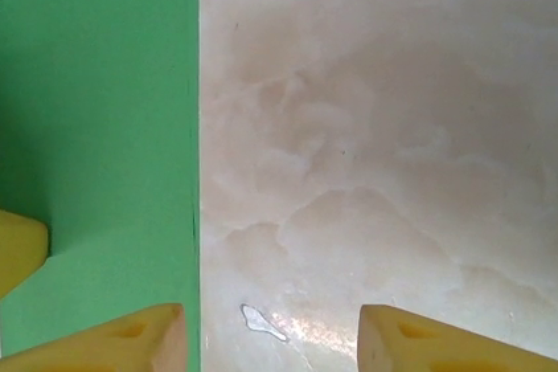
fingertips—the green paper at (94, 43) distance, in cm? Say it as you would aloud.
=> thirteen centimetres
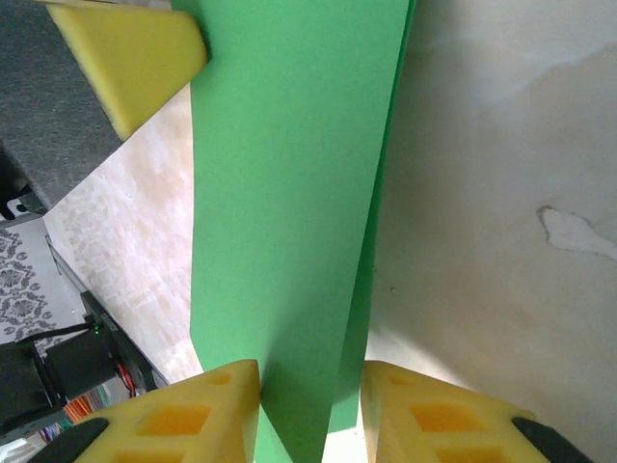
fingertips—the green paper at (292, 94) distance, in cm? Say it as you would aloud.
=> seven centimetres
